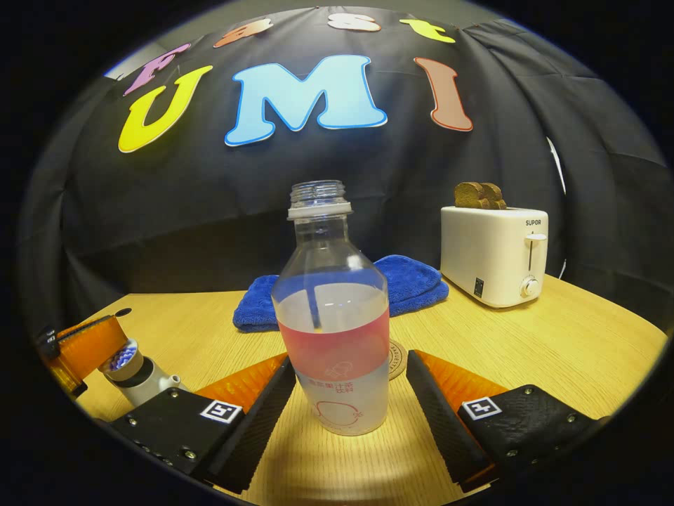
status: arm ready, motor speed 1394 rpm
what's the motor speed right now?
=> 1394 rpm
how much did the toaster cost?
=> i can't tell the toaster's price from a photo.
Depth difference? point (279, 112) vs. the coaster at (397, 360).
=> 17.7 cm
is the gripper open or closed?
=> it's open
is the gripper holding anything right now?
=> it doesn't look like it's holding anything, though a bottle is standing between its fingers.
